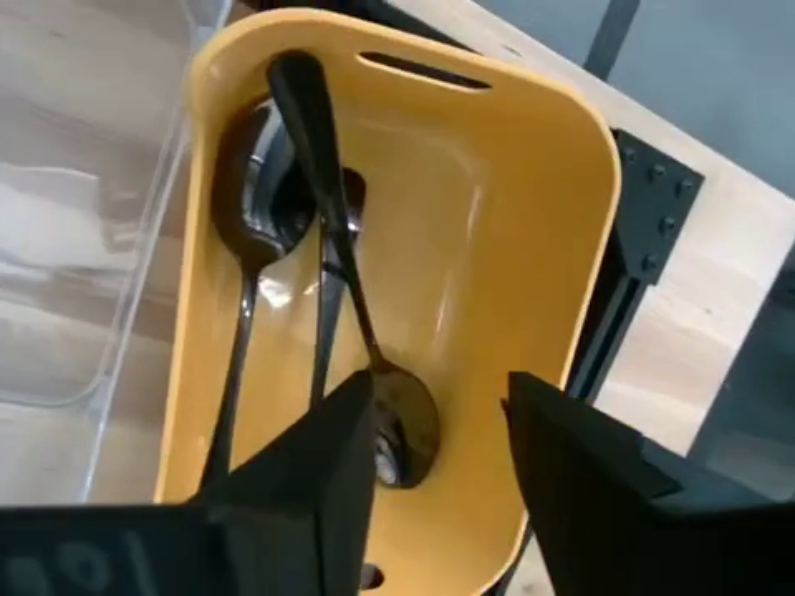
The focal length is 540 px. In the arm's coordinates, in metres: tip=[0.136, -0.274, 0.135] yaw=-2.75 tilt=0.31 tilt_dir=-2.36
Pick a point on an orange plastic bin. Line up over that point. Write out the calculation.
Orange plastic bin: pixel (522, 197)
Where the gripper would land: (336, 267)
Error right in the picture ≈ 0.073 m
Error up in the picture ≈ 0.030 m
Picture right, in the arm's axes = (cos(yaw), sin(yaw)) = (cos(-2.75), sin(-2.75)) = (-0.924, -0.382)
Picture up, in the arm's axes = (-sin(yaw), cos(yaw)) = (0.382, -0.924)
Move = error right × picture right + error up × picture up = 0.073 × (-0.924, -0.382) + 0.030 × (0.382, -0.924) = (-0.056, -0.056) m
New position = tip + move = (0.136, -0.274) + (-0.056, -0.056) = (0.080, -0.330) m
Distance to move = √((-0.056)² + (-0.056)²) = 0.079 m
Lined up before moving (within 0.02 m)? 0.079 ≥ 0.02, so no
